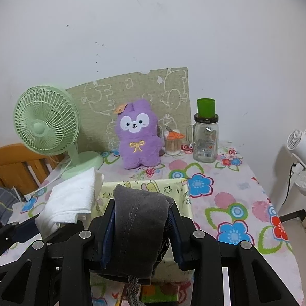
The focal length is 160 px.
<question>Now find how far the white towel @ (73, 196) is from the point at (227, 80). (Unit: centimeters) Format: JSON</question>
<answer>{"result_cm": 56.7}</answer>
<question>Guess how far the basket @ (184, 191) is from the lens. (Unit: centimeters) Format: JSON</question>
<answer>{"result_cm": 24.7}</answer>
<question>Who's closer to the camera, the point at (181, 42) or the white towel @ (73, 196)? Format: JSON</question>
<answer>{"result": "white towel @ (73, 196)"}</answer>
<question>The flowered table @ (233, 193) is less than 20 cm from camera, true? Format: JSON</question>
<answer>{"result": false}</answer>
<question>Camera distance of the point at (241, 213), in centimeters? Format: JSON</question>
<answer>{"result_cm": 28.8}</answer>
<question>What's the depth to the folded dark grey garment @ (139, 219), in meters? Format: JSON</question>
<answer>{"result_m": 0.090}</answer>
